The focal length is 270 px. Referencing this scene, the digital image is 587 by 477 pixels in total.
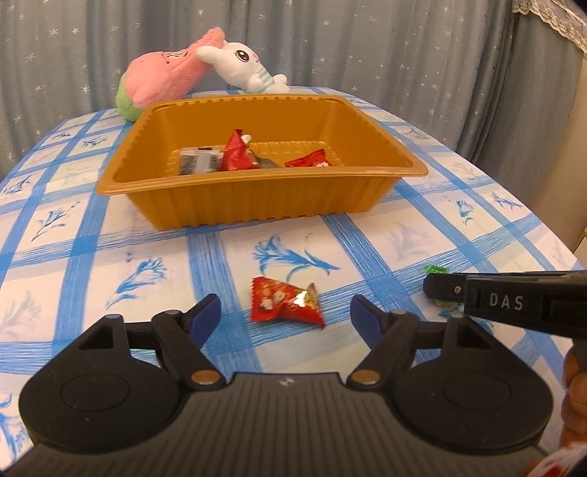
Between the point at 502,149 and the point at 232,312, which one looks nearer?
the point at 232,312

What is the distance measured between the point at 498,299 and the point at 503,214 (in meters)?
0.28

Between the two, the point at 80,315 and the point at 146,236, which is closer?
the point at 80,315

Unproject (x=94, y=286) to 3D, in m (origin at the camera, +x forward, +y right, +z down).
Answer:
(0.169, -0.147, 0.041)

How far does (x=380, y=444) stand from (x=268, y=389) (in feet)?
0.10

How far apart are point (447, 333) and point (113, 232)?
256 millimetres

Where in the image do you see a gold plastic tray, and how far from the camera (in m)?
(256, 195), 0.209 m

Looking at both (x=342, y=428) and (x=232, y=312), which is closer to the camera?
(x=342, y=428)

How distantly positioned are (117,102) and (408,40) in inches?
39.46

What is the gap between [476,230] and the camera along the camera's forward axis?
0.845 feet

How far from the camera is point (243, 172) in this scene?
18.3 centimetres

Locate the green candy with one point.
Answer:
(437,269)

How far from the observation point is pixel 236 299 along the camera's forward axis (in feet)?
0.59

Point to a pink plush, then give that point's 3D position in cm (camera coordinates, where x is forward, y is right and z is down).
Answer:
[165, 80], at (38.8, -20.9, -26.3)

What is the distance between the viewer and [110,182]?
6.53 inches

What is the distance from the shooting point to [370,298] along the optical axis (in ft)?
0.61

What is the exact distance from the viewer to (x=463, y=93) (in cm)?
88.5

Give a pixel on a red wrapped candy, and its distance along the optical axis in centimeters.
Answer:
[284, 303], 15.8 centimeters

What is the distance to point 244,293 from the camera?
0.601 feet

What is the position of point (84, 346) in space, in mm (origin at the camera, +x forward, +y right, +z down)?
(65, -65, 37)

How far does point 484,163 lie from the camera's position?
109.0 centimetres

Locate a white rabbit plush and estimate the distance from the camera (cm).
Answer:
[245,66], 42.1 cm
